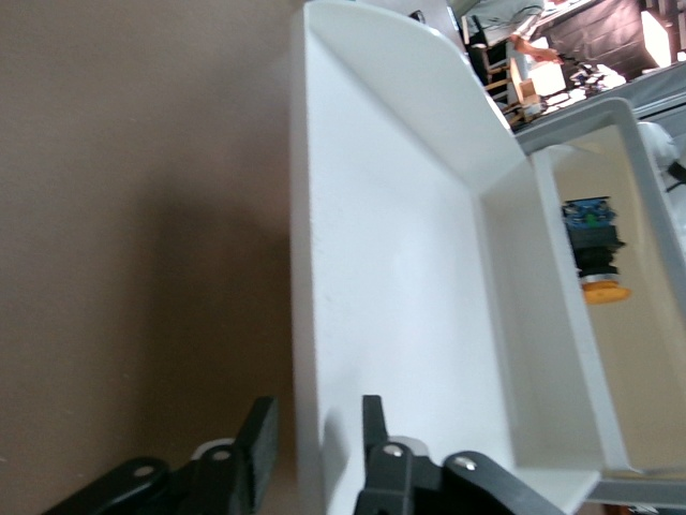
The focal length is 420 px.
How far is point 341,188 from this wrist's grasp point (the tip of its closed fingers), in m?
0.10

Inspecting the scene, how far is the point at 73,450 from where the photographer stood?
0.20 metres

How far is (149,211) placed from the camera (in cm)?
27.1

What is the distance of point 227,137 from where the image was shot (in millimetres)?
348

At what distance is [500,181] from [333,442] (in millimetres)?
291

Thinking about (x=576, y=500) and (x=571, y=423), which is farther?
(x=571, y=423)

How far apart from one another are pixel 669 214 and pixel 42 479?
1.293 feet

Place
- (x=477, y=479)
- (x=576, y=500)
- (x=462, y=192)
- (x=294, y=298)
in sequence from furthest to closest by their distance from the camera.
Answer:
(x=462, y=192)
(x=576, y=500)
(x=294, y=298)
(x=477, y=479)

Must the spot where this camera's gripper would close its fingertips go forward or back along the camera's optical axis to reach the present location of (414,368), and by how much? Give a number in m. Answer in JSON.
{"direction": "forward", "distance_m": 0.052}

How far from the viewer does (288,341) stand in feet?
1.16

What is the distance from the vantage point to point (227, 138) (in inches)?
13.69

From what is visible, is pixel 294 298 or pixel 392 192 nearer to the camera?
pixel 294 298

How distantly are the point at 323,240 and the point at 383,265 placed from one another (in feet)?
0.16

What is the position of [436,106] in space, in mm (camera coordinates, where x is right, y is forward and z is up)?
(59, 270, 101)

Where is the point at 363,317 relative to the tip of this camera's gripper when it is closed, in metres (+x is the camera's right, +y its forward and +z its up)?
(0.018, 0.028, 0.037)

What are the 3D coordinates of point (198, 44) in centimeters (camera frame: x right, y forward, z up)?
(-12.3, 34.4, 18.2)

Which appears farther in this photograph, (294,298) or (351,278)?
(351,278)

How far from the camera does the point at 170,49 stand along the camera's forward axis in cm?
31.7

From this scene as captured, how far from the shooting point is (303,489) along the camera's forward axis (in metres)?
0.11

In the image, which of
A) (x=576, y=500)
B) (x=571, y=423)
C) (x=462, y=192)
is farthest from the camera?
(x=462, y=192)

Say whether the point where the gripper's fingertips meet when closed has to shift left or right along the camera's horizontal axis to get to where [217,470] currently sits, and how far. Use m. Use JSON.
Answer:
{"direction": "left", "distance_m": 0.023}

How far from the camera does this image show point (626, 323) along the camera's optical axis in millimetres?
538

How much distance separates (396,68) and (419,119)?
4.7cm

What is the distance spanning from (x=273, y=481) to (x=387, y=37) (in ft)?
0.71

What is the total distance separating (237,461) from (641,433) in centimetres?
56.8

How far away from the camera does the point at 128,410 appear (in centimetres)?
23.1

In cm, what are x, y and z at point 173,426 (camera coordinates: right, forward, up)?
(-10.5, 25.0, -10.0)
